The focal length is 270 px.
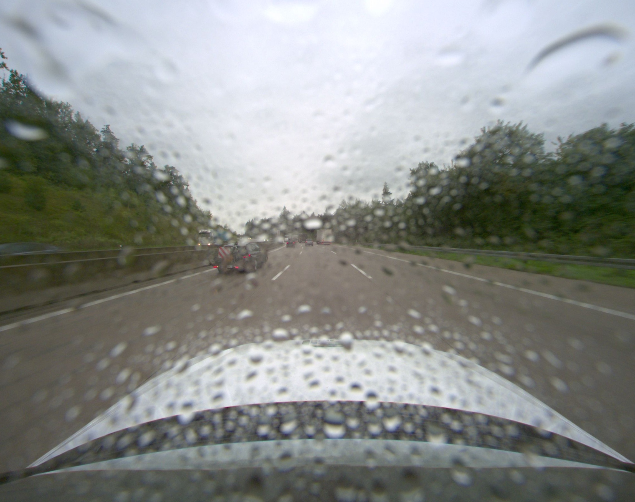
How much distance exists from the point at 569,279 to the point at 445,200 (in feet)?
62.9

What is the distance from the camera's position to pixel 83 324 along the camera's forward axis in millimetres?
5123

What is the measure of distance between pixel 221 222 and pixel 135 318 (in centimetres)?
548

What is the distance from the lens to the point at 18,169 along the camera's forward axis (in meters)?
54.7

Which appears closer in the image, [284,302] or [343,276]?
[284,302]

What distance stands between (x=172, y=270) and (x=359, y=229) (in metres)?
68.0

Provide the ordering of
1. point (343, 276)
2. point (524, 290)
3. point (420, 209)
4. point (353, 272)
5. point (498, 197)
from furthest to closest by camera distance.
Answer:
1. point (420, 209)
2. point (498, 197)
3. point (353, 272)
4. point (343, 276)
5. point (524, 290)

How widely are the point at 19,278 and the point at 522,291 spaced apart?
1256cm

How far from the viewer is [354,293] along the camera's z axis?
753 cm

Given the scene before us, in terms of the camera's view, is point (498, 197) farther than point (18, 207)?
No

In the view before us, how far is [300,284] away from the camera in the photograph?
9.10 metres

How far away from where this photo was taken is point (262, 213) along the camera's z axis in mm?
10765

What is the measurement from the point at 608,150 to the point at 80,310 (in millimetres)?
23968

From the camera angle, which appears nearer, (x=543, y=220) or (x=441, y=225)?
(x=543, y=220)

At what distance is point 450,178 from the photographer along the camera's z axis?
29703mm

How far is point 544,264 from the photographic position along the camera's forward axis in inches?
451

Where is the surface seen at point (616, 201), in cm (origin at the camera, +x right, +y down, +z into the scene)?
(1516, -251, 1335)

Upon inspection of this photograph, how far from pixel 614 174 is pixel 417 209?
18168 mm

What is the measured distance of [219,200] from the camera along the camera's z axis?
10.2 meters

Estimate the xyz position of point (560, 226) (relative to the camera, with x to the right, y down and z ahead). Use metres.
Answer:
(14.06, -1.41, 15.34)

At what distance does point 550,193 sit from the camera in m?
15.8

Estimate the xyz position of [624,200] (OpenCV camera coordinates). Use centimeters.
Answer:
(1539, -251, 1322)

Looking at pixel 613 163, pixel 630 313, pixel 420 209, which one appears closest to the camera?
pixel 630 313
